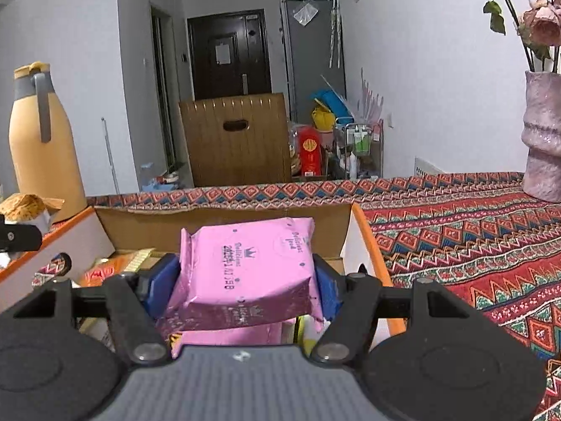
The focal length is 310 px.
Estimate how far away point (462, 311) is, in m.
0.063
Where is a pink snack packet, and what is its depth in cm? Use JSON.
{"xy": [245, 274], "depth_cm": 11.7}
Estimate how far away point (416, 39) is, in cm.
115.2
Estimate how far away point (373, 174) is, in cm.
196.7
